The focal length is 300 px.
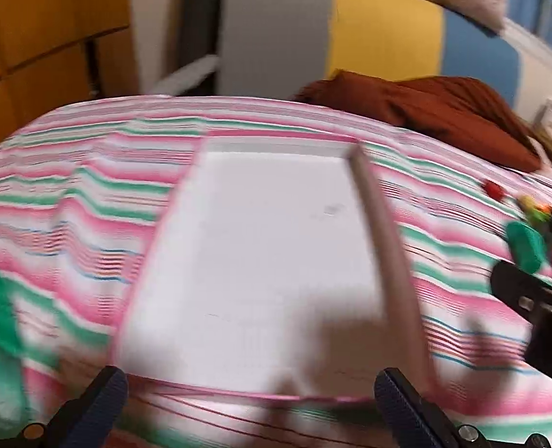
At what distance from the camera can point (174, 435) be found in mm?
131

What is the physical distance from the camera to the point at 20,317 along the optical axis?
169 millimetres

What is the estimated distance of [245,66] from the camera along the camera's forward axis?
3.113 feet

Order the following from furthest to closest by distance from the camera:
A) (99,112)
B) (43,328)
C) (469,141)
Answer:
(99,112) > (469,141) > (43,328)

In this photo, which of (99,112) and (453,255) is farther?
(99,112)

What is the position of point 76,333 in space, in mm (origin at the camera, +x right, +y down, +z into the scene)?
(-143, 73, 167)

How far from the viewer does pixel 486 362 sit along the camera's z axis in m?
0.18

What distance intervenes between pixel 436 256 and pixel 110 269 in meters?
0.30

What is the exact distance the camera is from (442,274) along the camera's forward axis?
0.24m

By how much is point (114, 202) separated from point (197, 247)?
0.13m

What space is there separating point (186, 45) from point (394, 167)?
1014 mm

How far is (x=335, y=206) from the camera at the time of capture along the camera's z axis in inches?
11.44

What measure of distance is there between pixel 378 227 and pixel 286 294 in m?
0.11

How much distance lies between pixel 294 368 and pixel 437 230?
0.734ft

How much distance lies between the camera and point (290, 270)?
228 mm

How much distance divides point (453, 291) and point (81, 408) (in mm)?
277

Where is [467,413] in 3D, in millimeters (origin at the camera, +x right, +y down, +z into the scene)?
(143, 125, 147)

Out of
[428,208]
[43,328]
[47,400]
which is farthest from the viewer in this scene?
[428,208]

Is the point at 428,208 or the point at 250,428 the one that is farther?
the point at 428,208

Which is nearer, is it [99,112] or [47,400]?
[47,400]

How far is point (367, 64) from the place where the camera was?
879 millimetres

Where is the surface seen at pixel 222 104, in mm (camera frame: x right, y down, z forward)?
(-89, -219, 500)

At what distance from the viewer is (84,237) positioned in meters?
0.24
